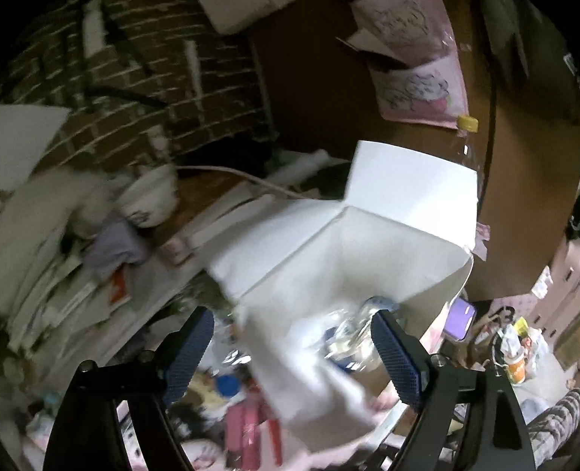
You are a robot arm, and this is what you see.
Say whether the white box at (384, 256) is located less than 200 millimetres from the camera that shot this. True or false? False
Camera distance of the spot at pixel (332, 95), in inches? 18.9 inches
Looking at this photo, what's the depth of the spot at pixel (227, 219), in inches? 12.6 inches
